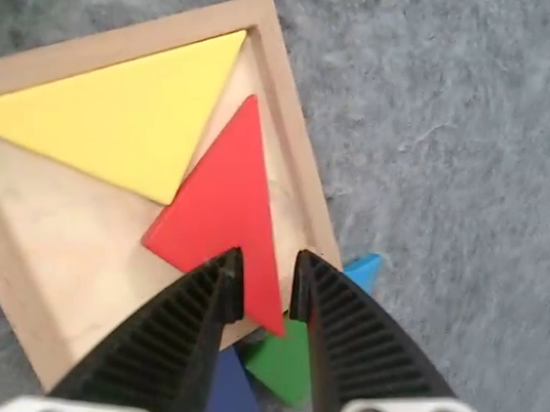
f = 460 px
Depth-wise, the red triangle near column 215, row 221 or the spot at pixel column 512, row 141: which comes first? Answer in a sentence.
Checking the red triangle near column 215, row 221 against the spot at pixel column 512, row 141, the one with less depth is the red triangle near column 215, row 221.

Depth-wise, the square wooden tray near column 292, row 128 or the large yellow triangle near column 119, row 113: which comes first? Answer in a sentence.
Checking the square wooden tray near column 292, row 128 against the large yellow triangle near column 119, row 113, the one with less depth is the large yellow triangle.

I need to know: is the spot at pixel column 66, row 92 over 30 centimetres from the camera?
No

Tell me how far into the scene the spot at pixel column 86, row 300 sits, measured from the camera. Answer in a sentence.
In this image, the depth of the spot at pixel column 86, row 300 is roughly 0.162 metres.

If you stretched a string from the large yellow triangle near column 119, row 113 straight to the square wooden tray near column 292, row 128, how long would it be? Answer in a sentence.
distance from the large yellow triangle near column 119, row 113 to the square wooden tray near column 292, row 128 is roughly 0.071 metres

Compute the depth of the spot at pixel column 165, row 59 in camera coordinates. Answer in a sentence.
The distance between the lens and the spot at pixel column 165, row 59 is 0.159 metres.

